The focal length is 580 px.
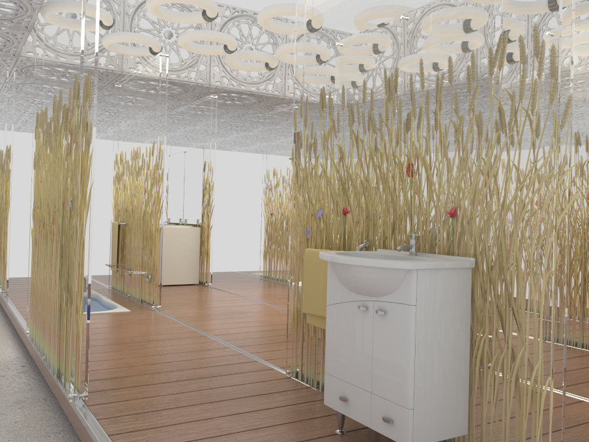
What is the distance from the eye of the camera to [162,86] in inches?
234

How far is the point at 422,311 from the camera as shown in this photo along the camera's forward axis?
220cm

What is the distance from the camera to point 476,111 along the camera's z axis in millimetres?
2325

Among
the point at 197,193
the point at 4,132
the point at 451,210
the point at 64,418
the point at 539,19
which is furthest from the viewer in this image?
the point at 197,193

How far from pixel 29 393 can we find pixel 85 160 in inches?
63.0

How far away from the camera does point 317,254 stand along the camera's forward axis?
3.07m

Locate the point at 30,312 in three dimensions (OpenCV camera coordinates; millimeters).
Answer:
(-1957, 679, 4292)

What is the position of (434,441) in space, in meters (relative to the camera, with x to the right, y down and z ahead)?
(0.54, 0.85, 2.25)

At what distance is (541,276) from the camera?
2060 mm

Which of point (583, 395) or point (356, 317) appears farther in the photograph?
point (583, 395)

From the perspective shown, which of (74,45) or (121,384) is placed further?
(121,384)

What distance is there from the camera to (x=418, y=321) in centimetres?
219

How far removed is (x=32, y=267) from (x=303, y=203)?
7.31 feet

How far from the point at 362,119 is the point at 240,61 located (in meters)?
5.36

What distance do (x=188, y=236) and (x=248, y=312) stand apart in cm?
240

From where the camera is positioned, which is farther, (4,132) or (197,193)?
(197,193)

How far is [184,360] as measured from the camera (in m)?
3.88

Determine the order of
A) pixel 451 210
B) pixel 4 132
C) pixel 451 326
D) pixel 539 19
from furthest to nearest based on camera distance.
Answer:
pixel 4 132 > pixel 451 210 > pixel 451 326 > pixel 539 19

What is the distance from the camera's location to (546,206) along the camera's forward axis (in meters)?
2.05

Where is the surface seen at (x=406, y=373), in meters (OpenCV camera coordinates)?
(0.42, 0.58, 2.20)

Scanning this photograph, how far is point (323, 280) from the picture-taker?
3033mm

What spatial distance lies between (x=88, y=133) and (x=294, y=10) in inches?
133

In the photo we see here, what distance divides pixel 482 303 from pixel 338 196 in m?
1.08
